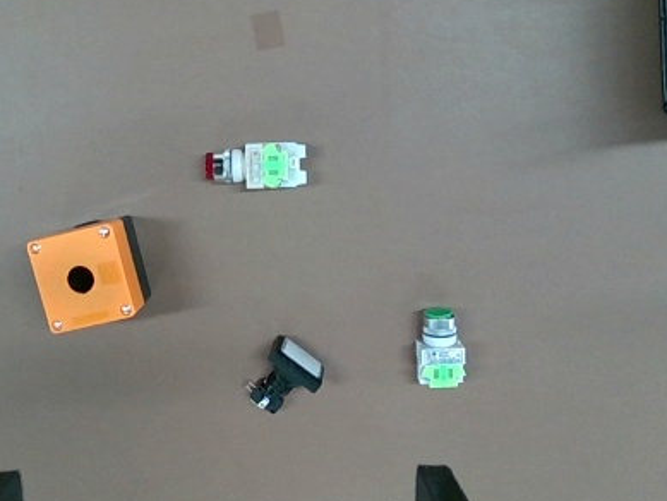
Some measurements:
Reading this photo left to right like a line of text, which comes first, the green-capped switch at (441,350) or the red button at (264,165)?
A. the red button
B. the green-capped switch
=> A
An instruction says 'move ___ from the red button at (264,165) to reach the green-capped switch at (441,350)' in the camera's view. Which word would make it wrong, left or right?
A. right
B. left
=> B
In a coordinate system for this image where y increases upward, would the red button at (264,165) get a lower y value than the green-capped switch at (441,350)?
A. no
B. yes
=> A
